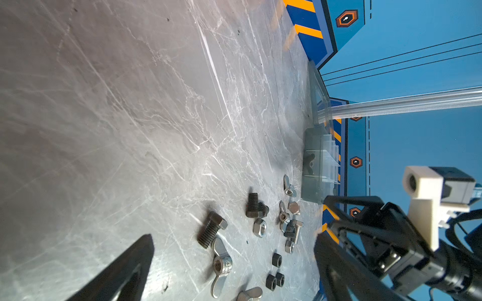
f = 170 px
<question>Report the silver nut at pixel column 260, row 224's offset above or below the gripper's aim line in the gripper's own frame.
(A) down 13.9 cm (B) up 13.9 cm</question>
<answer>A</answer>
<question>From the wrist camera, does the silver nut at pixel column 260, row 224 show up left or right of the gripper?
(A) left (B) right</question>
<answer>B</answer>
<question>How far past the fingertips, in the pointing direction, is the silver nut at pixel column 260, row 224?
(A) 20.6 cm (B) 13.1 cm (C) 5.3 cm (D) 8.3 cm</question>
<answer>B</answer>
